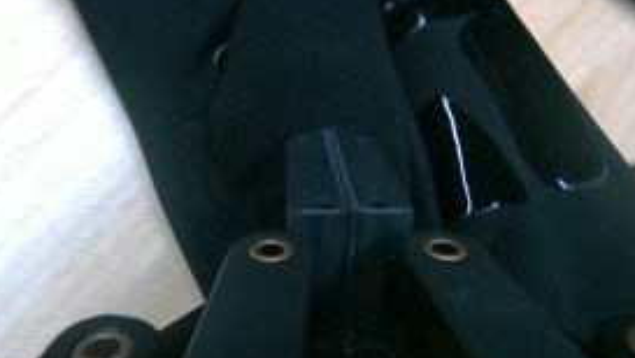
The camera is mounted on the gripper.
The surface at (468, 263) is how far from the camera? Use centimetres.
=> The surface at (468, 263) sits about 7.3 cm away.
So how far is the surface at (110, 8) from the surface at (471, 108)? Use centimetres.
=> Somewhere around 8.6 cm.
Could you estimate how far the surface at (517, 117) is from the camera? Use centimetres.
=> That's 11.5 cm.
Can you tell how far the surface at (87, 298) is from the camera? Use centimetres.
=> Its depth is about 9.9 cm.
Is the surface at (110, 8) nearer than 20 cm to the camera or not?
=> yep
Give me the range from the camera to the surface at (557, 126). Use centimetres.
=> The camera is 11.7 cm from the surface at (557, 126).
